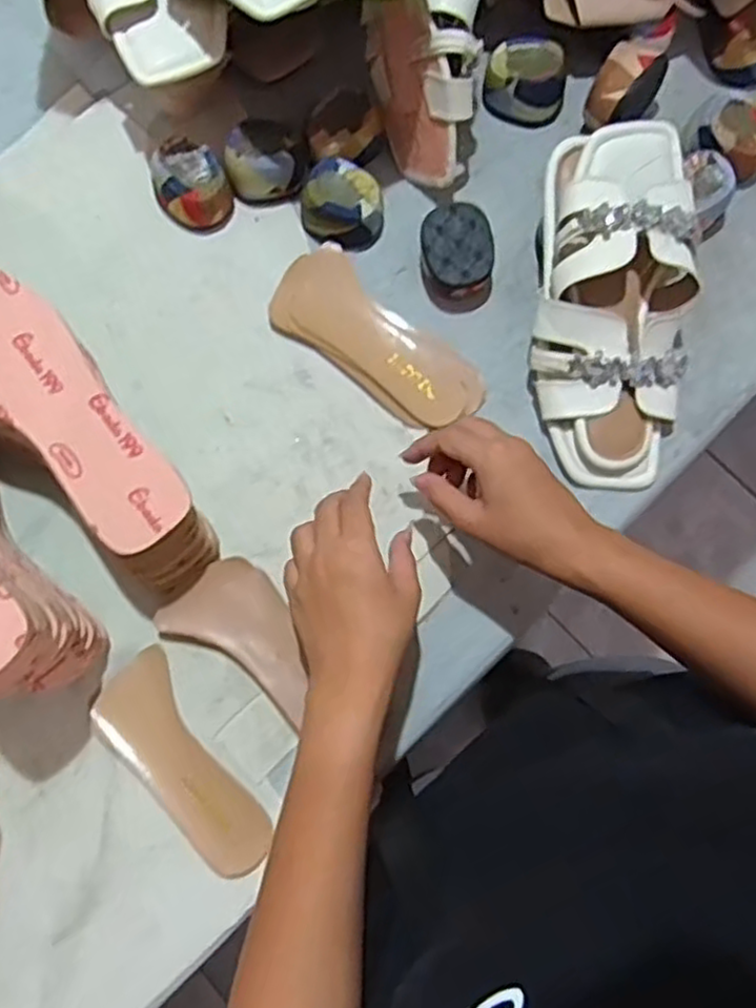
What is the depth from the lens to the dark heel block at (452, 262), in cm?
54.5
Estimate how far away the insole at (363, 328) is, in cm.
55.0
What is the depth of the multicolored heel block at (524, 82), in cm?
57.1
